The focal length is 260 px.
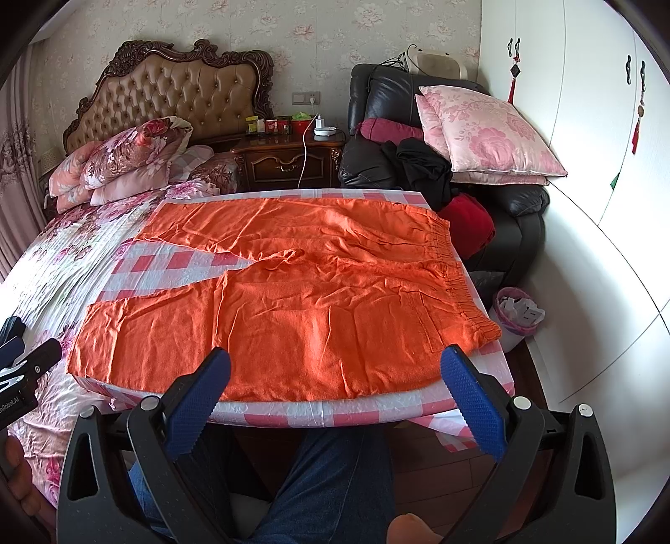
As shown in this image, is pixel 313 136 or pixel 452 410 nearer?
pixel 452 410

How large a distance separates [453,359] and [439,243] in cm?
44.4

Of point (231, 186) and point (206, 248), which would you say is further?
point (231, 186)

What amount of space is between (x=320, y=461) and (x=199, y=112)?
5.972ft

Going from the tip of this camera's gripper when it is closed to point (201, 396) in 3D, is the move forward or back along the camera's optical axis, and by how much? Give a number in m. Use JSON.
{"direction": "back", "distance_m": 0.047}

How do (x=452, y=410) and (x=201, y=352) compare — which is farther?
(x=201, y=352)

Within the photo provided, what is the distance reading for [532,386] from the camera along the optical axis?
0.829 metres

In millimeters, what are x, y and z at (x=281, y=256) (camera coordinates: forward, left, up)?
(447, 98, 36)

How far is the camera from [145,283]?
1.410 feet

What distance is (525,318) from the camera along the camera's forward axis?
78.4cm

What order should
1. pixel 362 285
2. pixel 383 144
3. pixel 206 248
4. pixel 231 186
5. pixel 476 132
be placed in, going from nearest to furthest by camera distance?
pixel 362 285, pixel 206 248, pixel 476 132, pixel 383 144, pixel 231 186

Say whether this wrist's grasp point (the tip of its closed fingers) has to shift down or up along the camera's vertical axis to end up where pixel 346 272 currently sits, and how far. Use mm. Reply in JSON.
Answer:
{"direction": "up", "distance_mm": 45}

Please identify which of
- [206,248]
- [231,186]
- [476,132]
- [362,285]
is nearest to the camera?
[362,285]

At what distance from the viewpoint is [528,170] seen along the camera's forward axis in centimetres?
71.4

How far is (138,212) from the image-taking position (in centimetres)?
89.7

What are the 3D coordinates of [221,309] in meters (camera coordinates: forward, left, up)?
(0.384, 0.185, -0.051)

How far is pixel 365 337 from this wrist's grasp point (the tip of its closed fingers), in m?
0.222

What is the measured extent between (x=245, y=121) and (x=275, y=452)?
64.79 inches

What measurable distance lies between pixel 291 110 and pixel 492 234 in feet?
4.437

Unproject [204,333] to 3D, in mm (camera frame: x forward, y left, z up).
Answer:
(350, 202, -86)

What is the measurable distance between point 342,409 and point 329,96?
1.624 meters

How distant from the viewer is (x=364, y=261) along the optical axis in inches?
17.29

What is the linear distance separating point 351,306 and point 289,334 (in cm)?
9.9

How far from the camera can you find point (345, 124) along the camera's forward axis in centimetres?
142.5

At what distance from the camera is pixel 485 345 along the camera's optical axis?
347mm

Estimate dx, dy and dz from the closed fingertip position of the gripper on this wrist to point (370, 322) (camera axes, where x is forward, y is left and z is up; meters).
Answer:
(0.230, -0.046, -0.026)

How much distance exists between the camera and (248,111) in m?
1.268
